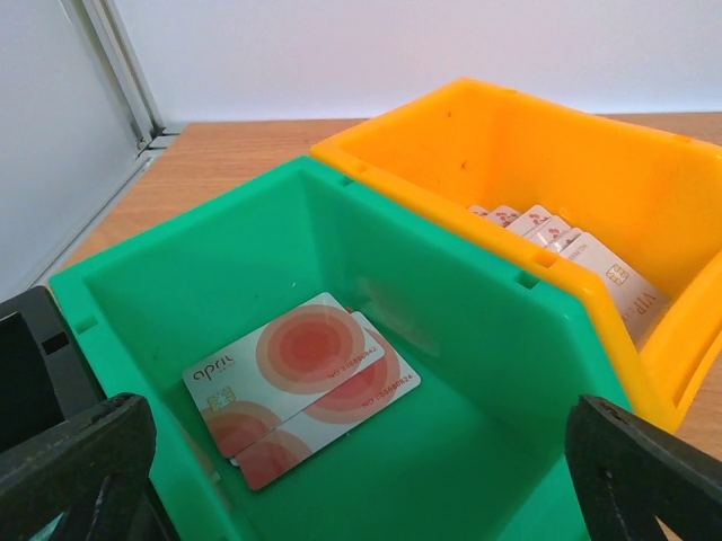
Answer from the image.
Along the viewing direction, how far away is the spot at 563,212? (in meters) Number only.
0.249
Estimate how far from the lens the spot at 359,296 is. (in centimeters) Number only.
22.2
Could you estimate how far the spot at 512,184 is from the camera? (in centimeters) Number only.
26.3
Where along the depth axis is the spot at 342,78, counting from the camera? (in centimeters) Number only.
42.5
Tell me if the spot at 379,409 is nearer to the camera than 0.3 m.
yes
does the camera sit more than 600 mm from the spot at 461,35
no
